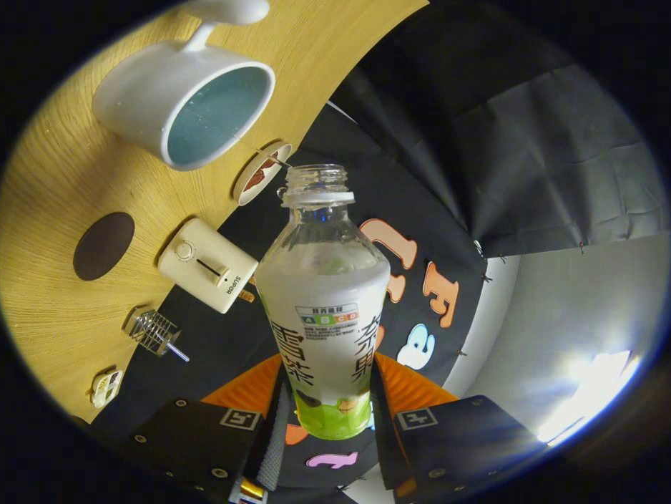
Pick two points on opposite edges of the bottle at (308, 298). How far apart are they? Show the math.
True size ≈ 5.0 cm
Edge pixels: (259, 292), (381, 309)
Size in the image = √((381 - 259)² + (309 - 292)²) = 123 px
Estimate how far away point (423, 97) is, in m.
0.653
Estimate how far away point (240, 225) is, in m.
0.629
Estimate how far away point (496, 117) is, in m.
0.552
